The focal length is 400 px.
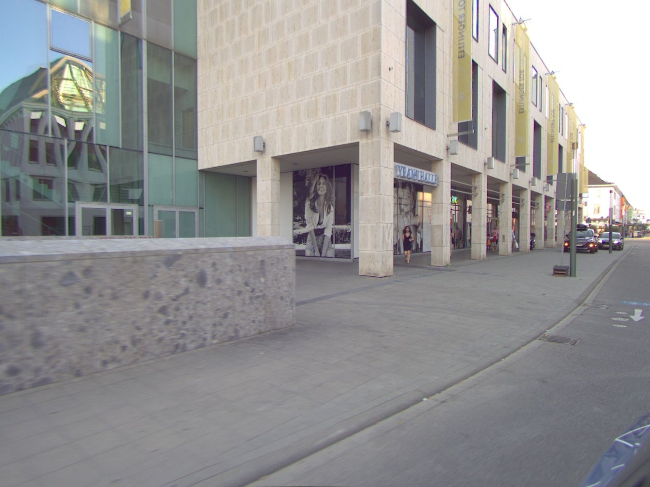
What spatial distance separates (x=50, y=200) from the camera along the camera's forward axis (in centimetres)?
3774

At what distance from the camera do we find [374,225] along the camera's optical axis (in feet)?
42.2

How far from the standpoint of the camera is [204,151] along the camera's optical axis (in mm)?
18252

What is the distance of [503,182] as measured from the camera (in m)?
24.6

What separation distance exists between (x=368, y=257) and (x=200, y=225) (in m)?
9.41

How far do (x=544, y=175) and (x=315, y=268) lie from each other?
82.6ft

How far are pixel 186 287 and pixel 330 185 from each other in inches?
535

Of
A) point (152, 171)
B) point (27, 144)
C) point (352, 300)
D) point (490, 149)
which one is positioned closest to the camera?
point (352, 300)

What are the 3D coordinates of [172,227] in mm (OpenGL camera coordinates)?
(-6822, 679, -17688)

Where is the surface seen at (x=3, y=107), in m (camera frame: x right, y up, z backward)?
(-2.02, 0.82, -2.42)

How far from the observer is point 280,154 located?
15823 mm

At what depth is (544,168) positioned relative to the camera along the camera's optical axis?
105 ft

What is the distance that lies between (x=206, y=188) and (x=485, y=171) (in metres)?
13.8

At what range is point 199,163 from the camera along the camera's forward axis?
18.5 m

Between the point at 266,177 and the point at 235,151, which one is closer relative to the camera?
the point at 266,177

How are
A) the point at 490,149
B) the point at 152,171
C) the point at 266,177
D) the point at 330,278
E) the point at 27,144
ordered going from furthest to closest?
1. the point at 27,144
2. the point at 490,149
3. the point at 152,171
4. the point at 266,177
5. the point at 330,278

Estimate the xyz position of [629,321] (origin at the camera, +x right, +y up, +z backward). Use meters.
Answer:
(5.36, -1.32, -7.41)

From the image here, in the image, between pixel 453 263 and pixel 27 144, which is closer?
pixel 453 263

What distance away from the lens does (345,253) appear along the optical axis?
17.7m

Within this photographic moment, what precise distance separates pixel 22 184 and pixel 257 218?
3440 cm

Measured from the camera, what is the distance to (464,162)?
1833 centimetres

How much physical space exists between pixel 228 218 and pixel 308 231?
433 cm

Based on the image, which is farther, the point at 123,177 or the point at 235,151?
the point at 123,177
